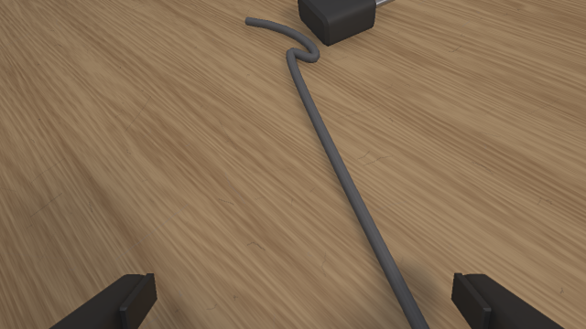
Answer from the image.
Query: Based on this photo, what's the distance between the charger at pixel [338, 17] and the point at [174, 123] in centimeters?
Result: 10.6 centimeters
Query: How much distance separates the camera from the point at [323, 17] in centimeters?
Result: 17.7 centimeters
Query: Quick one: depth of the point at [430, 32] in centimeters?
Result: 18.6 centimeters
